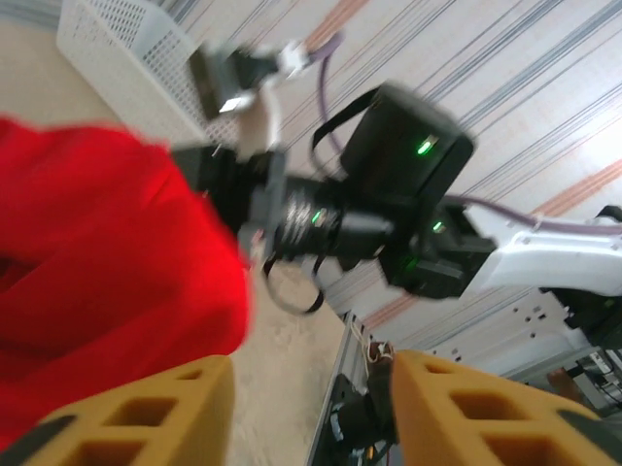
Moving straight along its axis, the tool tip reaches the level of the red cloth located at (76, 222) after 8.4 centimeters.
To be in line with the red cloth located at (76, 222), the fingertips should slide 10.6 centimeters to the left.
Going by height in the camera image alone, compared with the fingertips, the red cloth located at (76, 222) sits higher.
